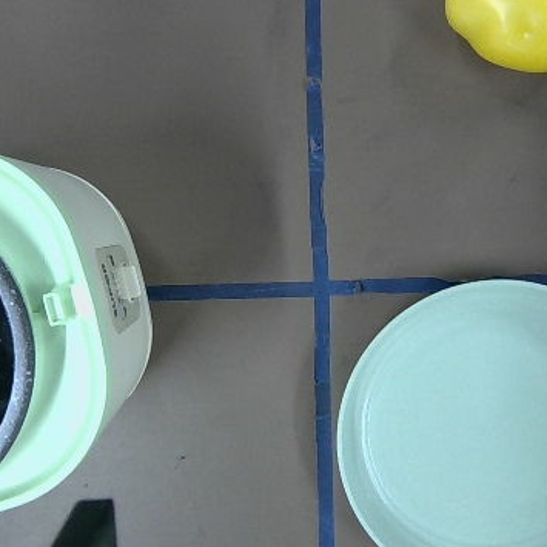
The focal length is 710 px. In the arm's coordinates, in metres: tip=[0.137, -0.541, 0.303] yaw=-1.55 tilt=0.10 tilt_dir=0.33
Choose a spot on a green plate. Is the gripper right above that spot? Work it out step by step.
Green plate: pixel (500, 396)
Going straight down, the gripper lands at: (311, 340)
Error right in the image ≈ 0.121 m
Error up in the image ≈ -0.038 m
Image right, in the arm's axes = (cos(yaw), sin(yaw)) = (cos(-1.55), sin(-1.55)) = (0.021, -1.000)
Image up, in the arm's axes = (-sin(yaw), cos(yaw)) = (1.000, 0.021)
Move = error right × image right + error up × image up = 0.121 × (0.021, -1.000) + (-0.038) × (1.000, 0.021) = (-0.035, -0.122) m
Target = tip + move = (0.137, -0.541) + (-0.035, -0.122) = (0.102, -0.663) m
Length of the move = √((-0.035)² + (-0.122)²) = 0.127 m
Lined up (within 0.02 m)? 0.127 ≥ 0.02, so no
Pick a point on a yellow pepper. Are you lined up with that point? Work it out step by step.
Yellow pepper: pixel (516, 0)
Going straight down, the gripper lands at: (311, 340)
Error right in the image ≈ 0.119 m
Error up in the image ≈ 0.201 m
Image right, in the arm's axes = (cos(yaw), sin(yaw)) = (cos(-1.55), sin(-1.55)) = (0.021, -1.000)
Image up, in the arm's axes = (-sin(yaw), cos(yaw)) = (1.000, 0.021)
Move = error right × image right + error up × image up = 0.119 × (0.021, -1.000) + 0.201 × (1.000, 0.021) = (0.203, -0.115) m
Target = tip + move = (0.137, -0.541) + (0.203, -0.115) = (0.340, -0.656) m
Length of the move = √(0.203² + (-0.115)²) = 0.233 m
Lined up (within 0.02 m)? 0.233 ≥ 0.02, so no
